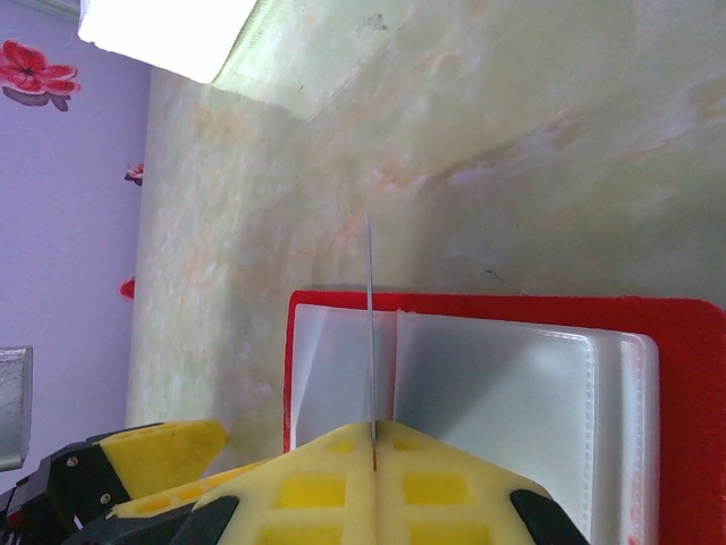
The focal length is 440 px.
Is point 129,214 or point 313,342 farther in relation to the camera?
point 129,214

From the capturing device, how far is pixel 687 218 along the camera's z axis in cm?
8.4

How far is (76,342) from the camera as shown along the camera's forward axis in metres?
0.588

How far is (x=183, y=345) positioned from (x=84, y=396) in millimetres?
342

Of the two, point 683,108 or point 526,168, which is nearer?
point 683,108

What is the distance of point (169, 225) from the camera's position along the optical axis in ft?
1.413

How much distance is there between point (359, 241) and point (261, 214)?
100 millimetres

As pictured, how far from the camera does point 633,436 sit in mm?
81

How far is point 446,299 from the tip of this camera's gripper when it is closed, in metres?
0.050

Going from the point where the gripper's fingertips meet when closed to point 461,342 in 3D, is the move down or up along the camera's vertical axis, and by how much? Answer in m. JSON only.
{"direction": "up", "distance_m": 0.019}

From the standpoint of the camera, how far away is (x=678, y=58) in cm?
8.8

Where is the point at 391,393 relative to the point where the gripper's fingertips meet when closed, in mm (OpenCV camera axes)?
(6, 0, 42)

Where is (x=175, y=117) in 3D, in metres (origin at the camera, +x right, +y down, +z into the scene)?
(-0.199, -0.162, 0.458)

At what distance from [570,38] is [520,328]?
0.072m

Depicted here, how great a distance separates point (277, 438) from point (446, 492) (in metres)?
0.156

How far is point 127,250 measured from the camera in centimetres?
64.1

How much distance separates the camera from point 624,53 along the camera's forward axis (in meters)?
0.096

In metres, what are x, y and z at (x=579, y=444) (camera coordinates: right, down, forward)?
(0.042, 0.034, 0.086)

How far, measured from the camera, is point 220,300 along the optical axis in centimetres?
29.1

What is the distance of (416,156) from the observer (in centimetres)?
14.9

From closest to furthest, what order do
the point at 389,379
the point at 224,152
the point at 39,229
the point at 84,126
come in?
the point at 389,379
the point at 224,152
the point at 39,229
the point at 84,126

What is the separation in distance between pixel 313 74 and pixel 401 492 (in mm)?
200

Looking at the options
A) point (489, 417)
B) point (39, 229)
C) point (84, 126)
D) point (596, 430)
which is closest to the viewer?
point (596, 430)

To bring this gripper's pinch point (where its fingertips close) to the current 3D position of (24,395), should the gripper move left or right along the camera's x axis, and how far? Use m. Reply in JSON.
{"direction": "left", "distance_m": 0.127}

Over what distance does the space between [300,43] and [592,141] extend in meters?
0.181

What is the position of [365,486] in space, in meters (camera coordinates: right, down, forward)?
(0.000, 0.032, 0.066)

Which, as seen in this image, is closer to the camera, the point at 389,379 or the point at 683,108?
the point at 683,108
